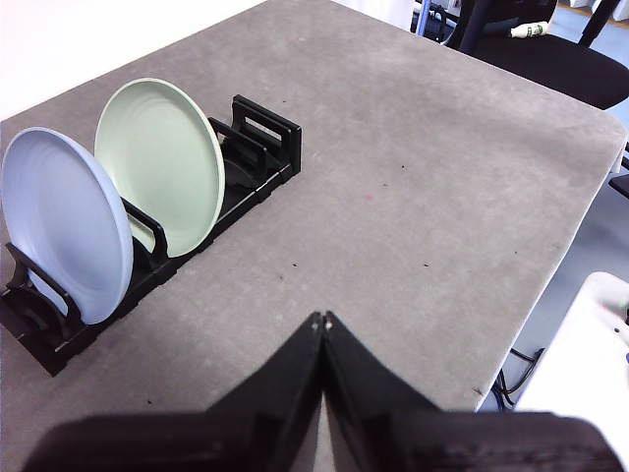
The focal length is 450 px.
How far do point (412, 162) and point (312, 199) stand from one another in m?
0.18

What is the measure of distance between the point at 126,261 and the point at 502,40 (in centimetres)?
165.1

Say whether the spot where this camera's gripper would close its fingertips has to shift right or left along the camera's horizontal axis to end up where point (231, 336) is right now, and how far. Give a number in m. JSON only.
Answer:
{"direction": "left", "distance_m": 0.098}

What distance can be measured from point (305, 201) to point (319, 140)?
13.8cm

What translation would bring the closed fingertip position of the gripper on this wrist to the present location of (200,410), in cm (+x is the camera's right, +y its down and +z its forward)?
(-11.8, 14.2, 30.1)

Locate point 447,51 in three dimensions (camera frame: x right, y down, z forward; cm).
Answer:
(25.6, -37.7, 91.2)

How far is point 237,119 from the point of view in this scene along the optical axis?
2.157 feet

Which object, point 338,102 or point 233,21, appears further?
point 233,21

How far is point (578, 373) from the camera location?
482mm

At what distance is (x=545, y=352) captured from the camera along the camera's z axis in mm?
499

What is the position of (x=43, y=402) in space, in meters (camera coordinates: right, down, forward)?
(-0.270, 0.162, 0.435)

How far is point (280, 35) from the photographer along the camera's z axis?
918 mm

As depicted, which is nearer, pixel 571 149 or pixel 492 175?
pixel 492 175

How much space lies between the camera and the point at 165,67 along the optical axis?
0.82 m

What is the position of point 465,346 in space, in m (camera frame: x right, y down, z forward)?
(0.158, 0.121, 0.492)

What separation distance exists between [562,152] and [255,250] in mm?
517

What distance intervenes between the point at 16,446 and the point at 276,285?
0.29 metres

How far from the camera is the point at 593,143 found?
0.74 meters

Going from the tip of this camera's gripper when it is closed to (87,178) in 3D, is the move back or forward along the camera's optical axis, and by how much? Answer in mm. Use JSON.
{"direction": "forward", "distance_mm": 291}

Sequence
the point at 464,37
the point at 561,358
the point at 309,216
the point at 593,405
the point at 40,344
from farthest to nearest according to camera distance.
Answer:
the point at 464,37 > the point at 309,216 > the point at 561,358 > the point at 593,405 > the point at 40,344

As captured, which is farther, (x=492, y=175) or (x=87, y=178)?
(x=492, y=175)

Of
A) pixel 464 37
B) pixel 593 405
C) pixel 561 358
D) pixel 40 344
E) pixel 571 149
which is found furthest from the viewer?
pixel 464 37

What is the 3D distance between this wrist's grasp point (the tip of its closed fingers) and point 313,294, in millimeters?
395

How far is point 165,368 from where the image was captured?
0.46m

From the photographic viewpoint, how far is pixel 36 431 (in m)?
0.42

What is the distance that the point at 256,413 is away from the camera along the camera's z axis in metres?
0.06

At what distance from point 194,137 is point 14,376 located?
0.30m
